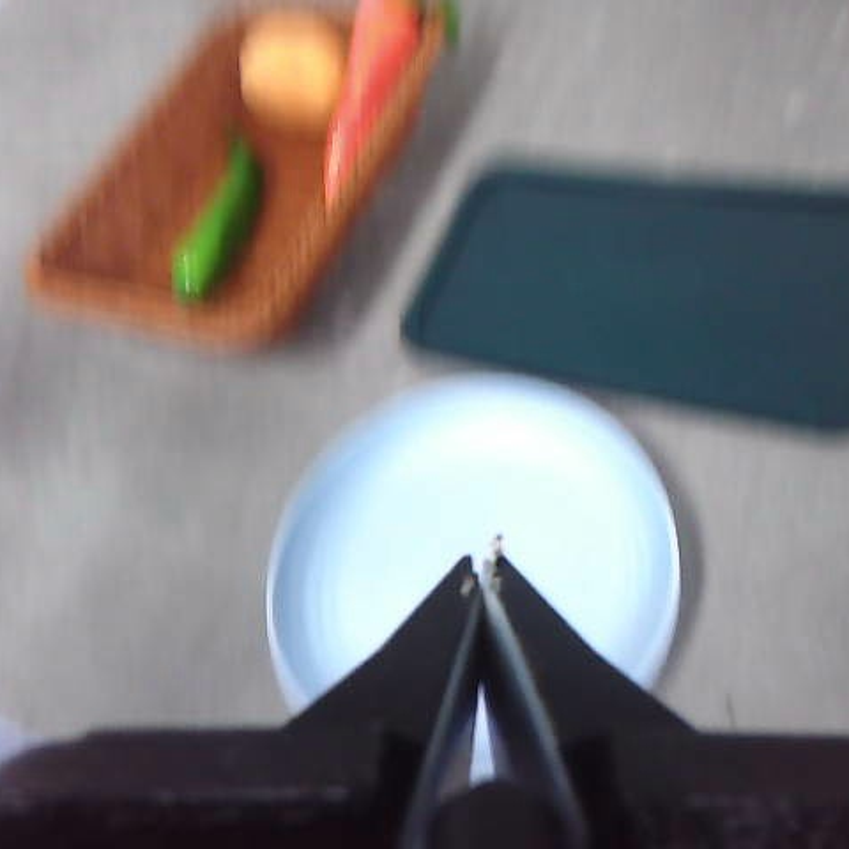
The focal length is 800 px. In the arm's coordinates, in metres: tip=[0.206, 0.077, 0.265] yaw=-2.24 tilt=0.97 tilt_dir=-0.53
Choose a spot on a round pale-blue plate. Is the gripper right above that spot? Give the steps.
Round pale-blue plate: at (363, 533)
Going straight down, the gripper lands at: (601, 830)
Offset right in the picture ≈ -0.114 m
Offset up in the picture ≈ 0.142 m
Picture right, in the arm's axes = (cos(yaw), sin(yaw)) = (cos(-2.24), sin(-2.24)) = (-0.620, -0.784)
Picture up, in the arm's axes = (-sin(yaw), cos(yaw)) = (0.784, -0.620)
Move = offset right × picture right + offset up × picture up = -0.114 × (-0.620, -0.784) + 0.142 × (0.784, -0.620) = (0.182, 0.001) m
Target = tip + move = (0.206, 0.077) + (0.182, 0.001) = (0.388, 0.078) m
Length of the move = √(0.182² + 0.001²) = 0.182 m
Lined up (within 0.02 m)? 0.182 ≥ 0.02, so no
